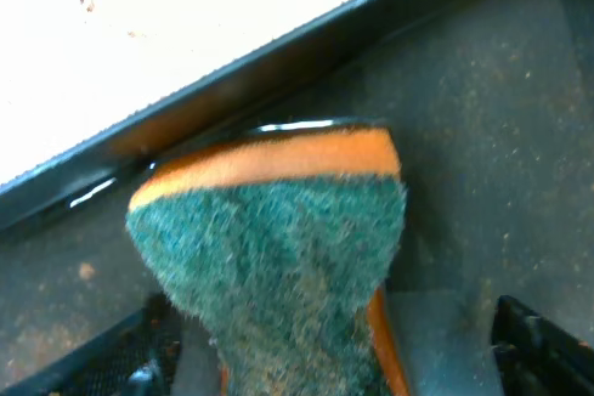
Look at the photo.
Query: To spot the black tray seen at 493,52 near the beginning of an edge-to-edge sweep of the photo, should the sweep begin at the right or left edge?
A. right
B. left
Result: A.
Query: Which way, left or right, should you tell someone standing behind the camera and facing the same way to turn so the black tray seen at 493,52 is straight ahead?
A. right
B. left
Result: A.
